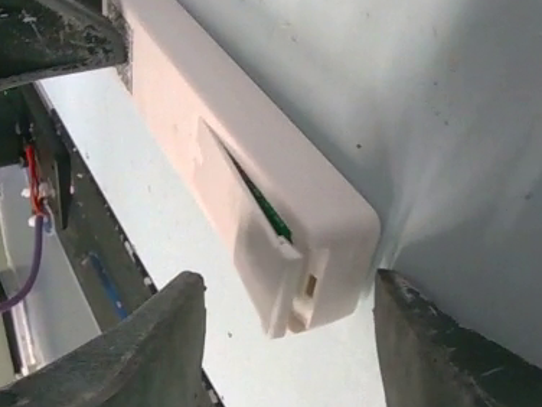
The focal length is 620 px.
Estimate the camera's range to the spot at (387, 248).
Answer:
147 millimetres
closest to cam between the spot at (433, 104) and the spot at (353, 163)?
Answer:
The spot at (433, 104)
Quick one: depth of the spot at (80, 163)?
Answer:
402 millimetres
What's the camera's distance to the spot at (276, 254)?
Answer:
144 millimetres
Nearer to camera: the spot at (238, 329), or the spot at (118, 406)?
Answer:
The spot at (118, 406)
